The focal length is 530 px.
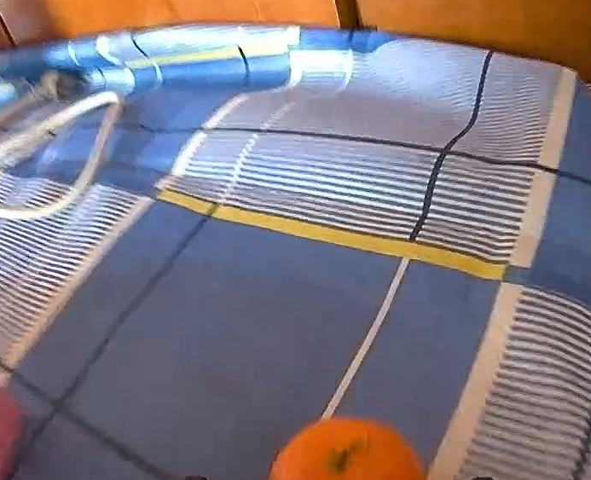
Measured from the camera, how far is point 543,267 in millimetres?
166

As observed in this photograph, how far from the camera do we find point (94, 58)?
1.350 feet

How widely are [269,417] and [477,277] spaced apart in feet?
0.278

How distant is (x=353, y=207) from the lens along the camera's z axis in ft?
0.692

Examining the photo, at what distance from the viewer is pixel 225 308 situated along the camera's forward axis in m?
0.195

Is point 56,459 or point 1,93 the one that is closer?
point 56,459

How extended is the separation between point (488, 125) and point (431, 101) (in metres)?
0.040

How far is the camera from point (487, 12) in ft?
0.862

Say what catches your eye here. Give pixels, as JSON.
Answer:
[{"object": "white cord", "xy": [43, 211]}]

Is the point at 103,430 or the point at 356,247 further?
the point at 356,247

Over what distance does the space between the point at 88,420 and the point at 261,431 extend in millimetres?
68

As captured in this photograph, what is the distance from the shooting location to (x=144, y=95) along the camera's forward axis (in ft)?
1.173

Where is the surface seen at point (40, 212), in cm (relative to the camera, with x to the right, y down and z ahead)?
(-14.5, -2.1, 27.5)

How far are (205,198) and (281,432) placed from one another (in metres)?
0.129

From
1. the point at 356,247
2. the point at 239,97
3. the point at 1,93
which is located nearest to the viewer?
the point at 356,247

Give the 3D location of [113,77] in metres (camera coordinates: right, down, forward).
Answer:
(-0.156, -0.145, 0.421)

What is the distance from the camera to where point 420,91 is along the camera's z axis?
25.6 cm

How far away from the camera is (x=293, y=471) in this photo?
0.371 ft
